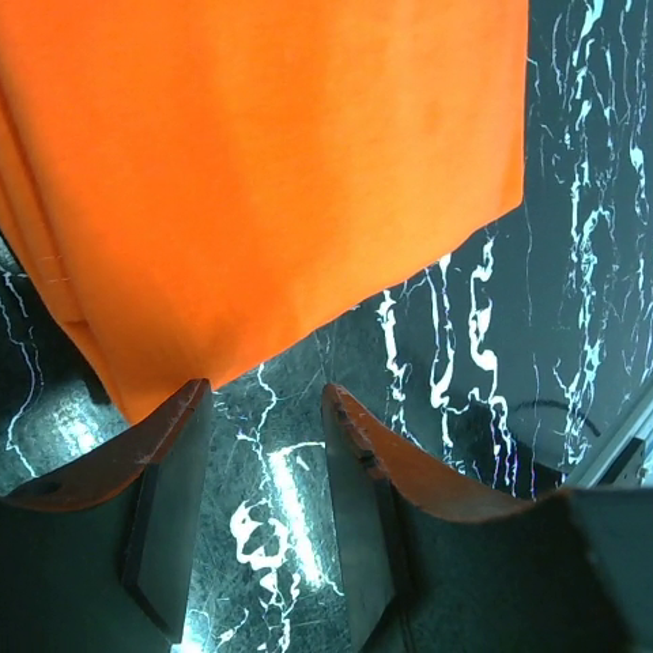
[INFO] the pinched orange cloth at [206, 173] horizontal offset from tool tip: left 0.016 meters
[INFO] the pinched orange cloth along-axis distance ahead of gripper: 0.042 meters
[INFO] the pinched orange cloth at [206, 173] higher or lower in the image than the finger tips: higher
